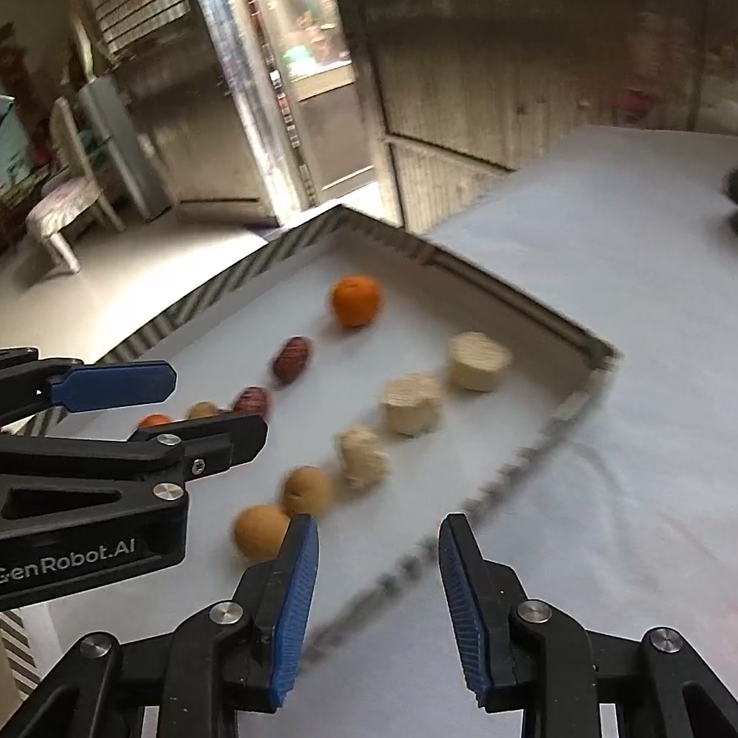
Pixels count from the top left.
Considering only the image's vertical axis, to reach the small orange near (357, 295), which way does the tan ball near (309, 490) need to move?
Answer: up
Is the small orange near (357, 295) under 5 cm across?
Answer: yes
